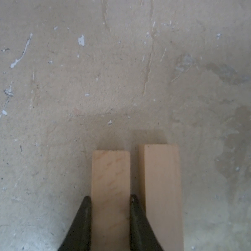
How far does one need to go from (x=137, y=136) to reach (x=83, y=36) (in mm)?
88

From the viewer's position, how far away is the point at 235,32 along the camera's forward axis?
0.458 feet

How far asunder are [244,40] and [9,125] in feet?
0.683

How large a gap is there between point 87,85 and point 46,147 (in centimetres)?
5.4

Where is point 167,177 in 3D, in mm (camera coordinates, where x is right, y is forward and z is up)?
(27, 99, -32)

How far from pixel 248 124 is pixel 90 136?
130 mm

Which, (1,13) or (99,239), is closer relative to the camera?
(99,239)

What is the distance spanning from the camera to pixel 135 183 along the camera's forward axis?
0.108m

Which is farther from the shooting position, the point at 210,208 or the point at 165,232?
the point at 210,208

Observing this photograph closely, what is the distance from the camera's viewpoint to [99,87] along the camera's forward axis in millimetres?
110

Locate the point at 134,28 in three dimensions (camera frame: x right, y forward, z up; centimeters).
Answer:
(0.7, 12.1, 7.7)

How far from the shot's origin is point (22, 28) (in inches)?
4.03

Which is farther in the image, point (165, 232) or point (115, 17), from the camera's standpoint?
point (115, 17)

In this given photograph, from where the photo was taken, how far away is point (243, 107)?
133 mm

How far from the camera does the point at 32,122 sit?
0.318 ft

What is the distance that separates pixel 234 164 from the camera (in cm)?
12.6

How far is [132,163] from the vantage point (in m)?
0.109
